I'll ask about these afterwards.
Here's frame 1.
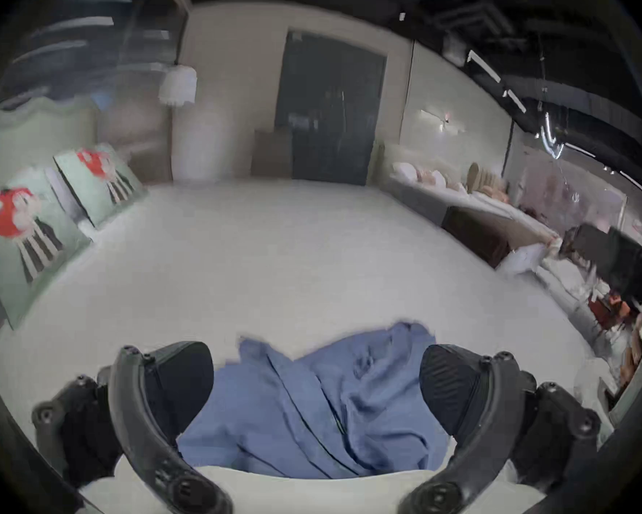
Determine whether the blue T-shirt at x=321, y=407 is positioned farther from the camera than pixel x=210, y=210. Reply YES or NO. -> NO.
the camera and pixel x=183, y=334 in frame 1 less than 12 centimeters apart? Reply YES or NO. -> NO.
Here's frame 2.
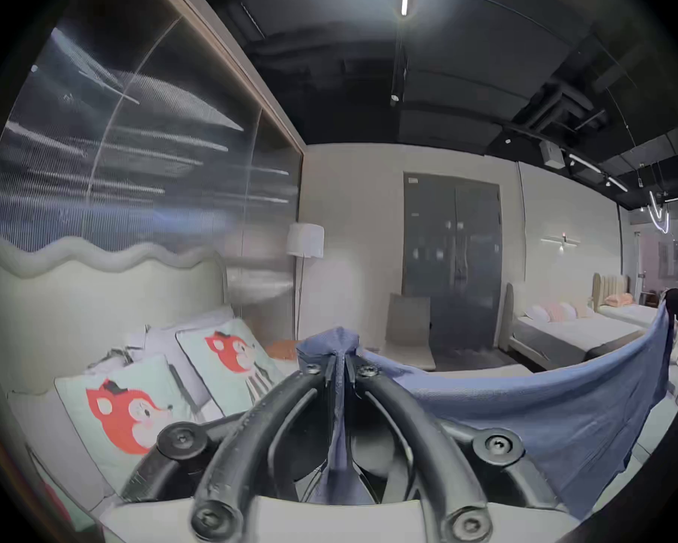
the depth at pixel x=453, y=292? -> Roughly 251.7 centimeters from the viewpoint.
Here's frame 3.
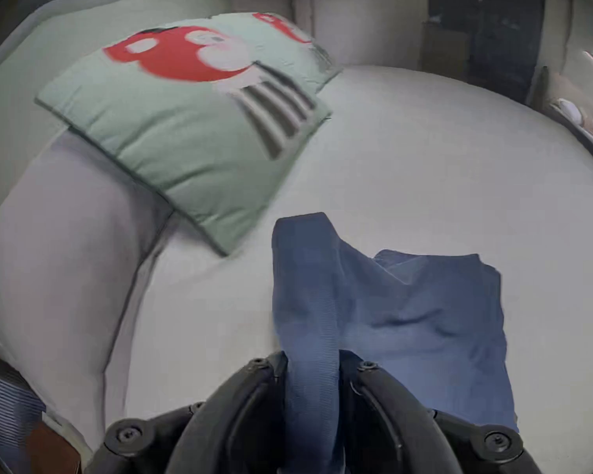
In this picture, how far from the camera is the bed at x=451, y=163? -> Around 31.6 centimeters.
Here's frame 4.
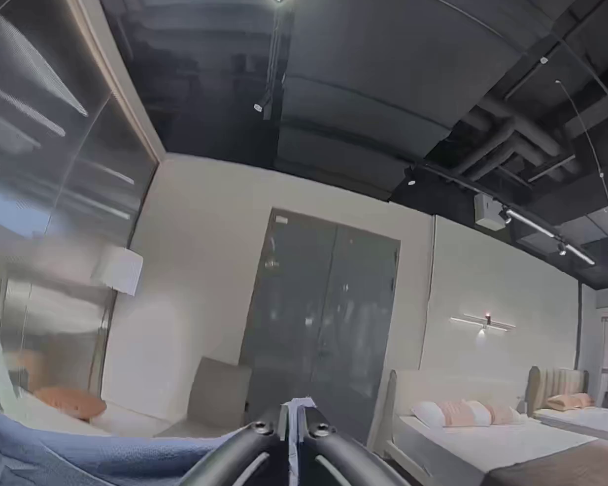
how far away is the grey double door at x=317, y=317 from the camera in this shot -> Estimated at 267.6 centimeters.
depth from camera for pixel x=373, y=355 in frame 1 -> It's roughly 28.6 centimeters from the lens.
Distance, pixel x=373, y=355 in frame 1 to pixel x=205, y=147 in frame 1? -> Around 278.1 centimeters, point to point.
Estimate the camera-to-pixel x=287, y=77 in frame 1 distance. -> The depth is 192.0 centimeters.
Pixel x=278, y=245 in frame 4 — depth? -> The depth is 281.6 centimeters.
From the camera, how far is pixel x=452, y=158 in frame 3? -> That's 32.5 centimeters.
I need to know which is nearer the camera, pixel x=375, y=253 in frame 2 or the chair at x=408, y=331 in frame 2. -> Going with the chair at x=408, y=331 in frame 2.
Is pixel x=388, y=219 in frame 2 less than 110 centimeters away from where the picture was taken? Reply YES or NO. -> NO.
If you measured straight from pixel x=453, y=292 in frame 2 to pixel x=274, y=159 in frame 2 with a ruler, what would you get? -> Roughly 267.1 centimeters.
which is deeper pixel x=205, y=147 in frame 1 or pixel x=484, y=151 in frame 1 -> Pixel x=484, y=151 in frame 1 sits farther back.
